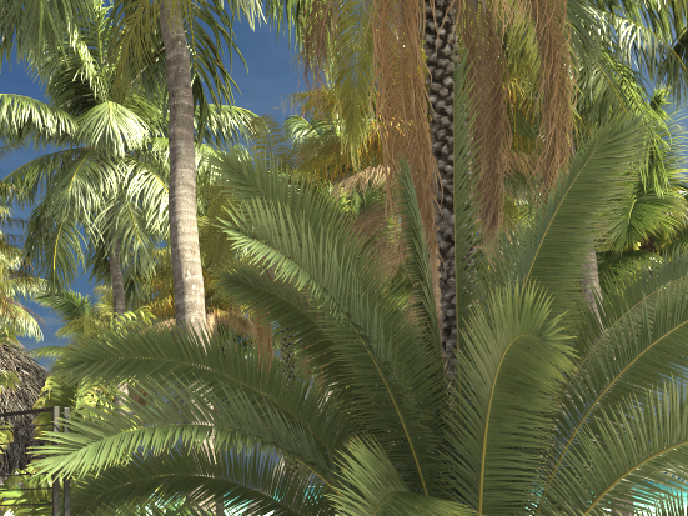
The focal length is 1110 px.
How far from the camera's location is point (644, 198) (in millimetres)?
24693

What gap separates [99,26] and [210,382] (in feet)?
88.0

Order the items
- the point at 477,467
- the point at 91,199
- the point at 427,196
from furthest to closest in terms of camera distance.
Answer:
the point at 91,199, the point at 427,196, the point at 477,467

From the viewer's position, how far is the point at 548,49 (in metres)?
8.83

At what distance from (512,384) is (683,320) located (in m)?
1.23

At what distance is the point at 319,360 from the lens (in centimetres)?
720

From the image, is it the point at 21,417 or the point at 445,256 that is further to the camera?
the point at 21,417

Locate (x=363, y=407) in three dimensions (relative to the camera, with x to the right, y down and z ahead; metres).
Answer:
(0.11, 0.86, 6.39)

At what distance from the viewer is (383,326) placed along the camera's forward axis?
21.5 ft

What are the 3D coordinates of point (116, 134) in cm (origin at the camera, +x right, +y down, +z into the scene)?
(-556, -302, 2697)

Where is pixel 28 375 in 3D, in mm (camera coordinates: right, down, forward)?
(-7219, 2682, 25112)

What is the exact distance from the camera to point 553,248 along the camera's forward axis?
5.75 m

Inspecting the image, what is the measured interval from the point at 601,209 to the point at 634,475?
1766 mm

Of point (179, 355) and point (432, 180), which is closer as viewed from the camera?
point (179, 355)

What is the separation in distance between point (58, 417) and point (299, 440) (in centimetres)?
140

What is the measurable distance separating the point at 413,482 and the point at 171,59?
9.18 metres

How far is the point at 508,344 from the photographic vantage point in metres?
4.91

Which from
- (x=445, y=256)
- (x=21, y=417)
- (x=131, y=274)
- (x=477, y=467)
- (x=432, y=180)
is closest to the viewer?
(x=477, y=467)

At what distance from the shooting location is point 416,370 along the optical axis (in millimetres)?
6512

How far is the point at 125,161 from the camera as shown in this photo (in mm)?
32192

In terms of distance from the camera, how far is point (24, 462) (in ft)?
73.1

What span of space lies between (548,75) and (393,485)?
488 cm

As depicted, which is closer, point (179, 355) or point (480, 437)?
point (480, 437)
